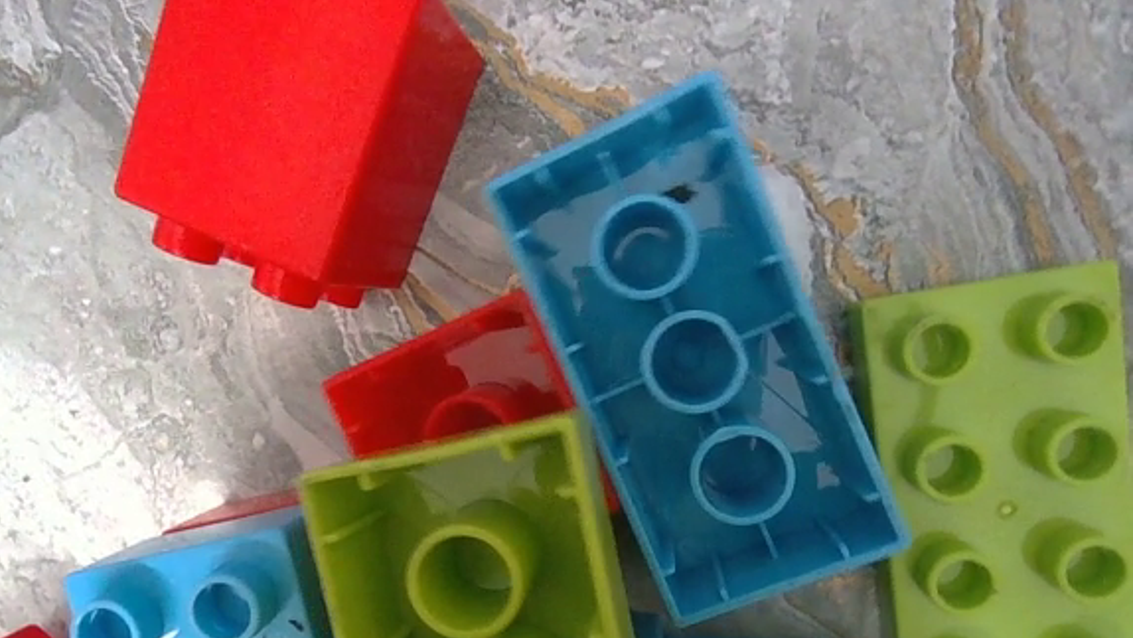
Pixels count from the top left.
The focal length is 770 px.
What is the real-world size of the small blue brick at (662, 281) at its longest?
6.3 centimetres

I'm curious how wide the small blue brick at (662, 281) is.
3.0 centimetres

